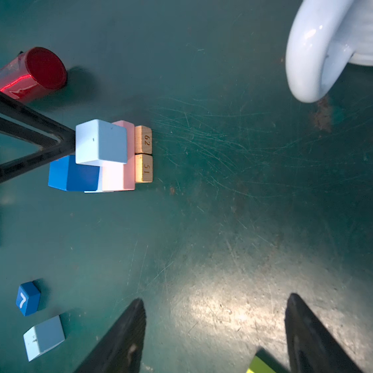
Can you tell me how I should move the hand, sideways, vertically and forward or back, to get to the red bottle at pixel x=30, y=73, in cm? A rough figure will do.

left: 21 cm; up: 8 cm; forward: 23 cm

